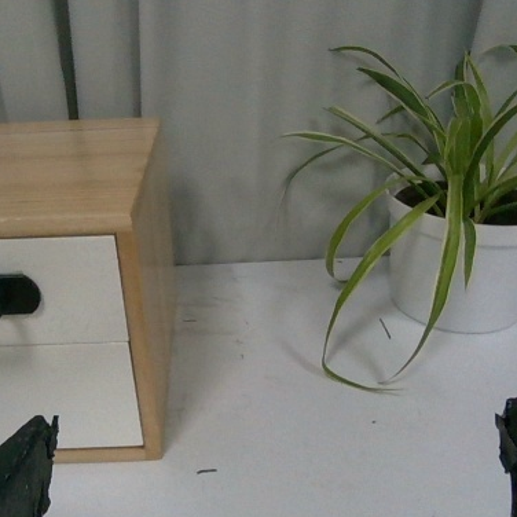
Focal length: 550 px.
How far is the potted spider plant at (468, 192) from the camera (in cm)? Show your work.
Actual size ≈ 30.1 cm
Opposite edges: (466, 53), (472, 332)
Size in the image = √((472 - 466)² + (332 - 53)²) = 279 px
Distance = focal length × actual size / size in the image = 550 × 30.1 / 279 = 59.3 cm
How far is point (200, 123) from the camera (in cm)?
63.0
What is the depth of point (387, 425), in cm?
47.8
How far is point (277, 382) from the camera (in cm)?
53.4
